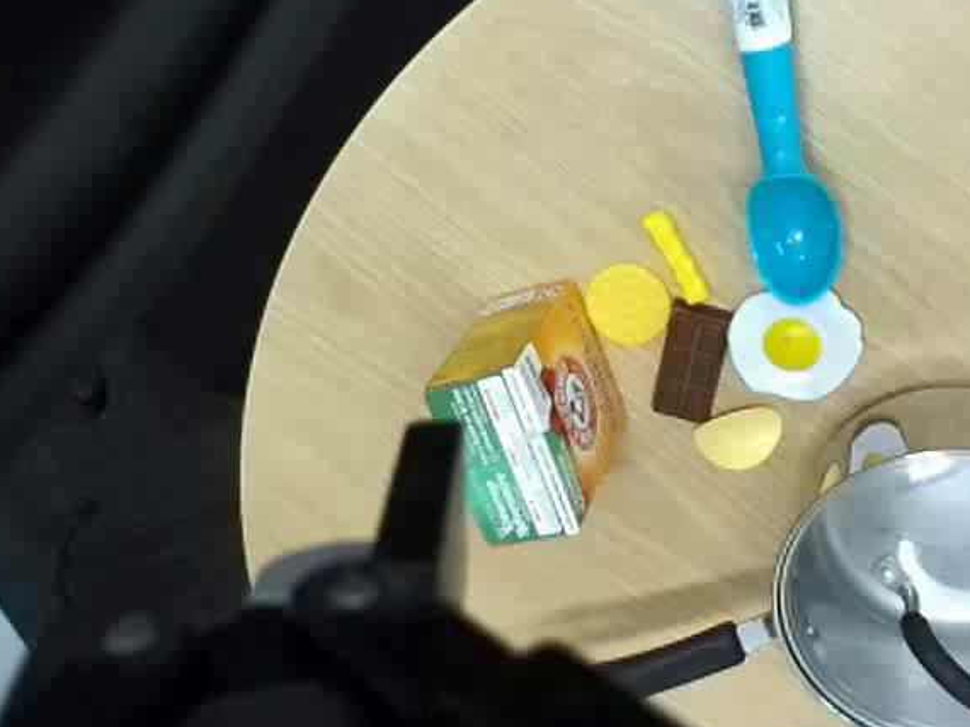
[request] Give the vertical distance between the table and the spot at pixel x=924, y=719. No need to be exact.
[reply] 9 cm
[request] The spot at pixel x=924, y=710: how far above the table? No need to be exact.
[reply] 9 cm
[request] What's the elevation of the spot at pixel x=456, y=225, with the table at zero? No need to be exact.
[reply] 0 cm
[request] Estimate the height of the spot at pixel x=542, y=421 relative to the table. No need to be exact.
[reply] 11 cm
